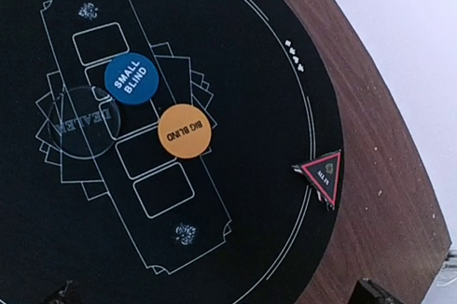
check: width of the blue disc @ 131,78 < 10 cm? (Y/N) Y
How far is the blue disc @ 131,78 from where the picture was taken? The blue disc @ 131,78 sits about 27 cm away.
